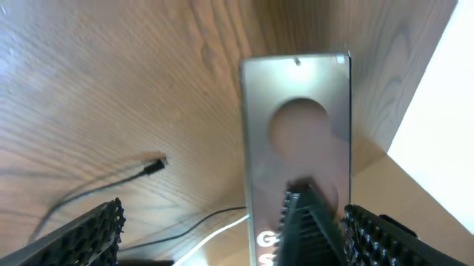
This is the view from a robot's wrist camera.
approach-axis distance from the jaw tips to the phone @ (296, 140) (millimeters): 70
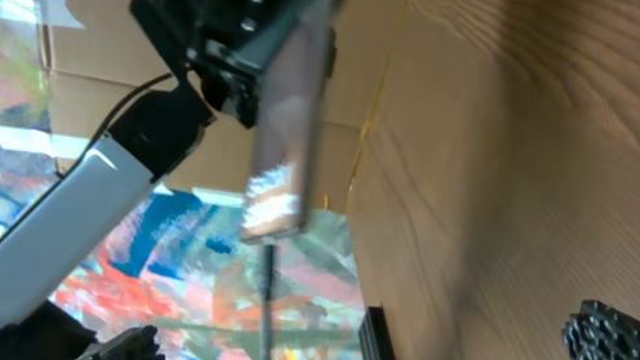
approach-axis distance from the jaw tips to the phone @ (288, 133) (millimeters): 136
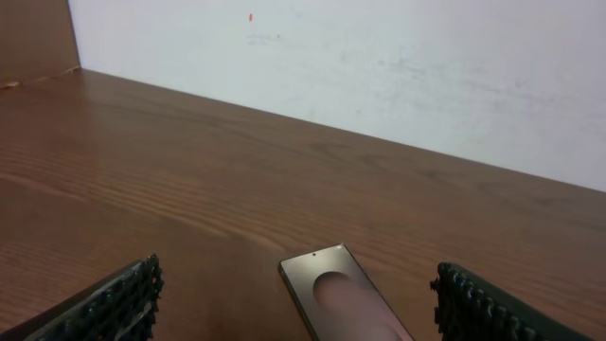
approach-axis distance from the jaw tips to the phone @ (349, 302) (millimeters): 131
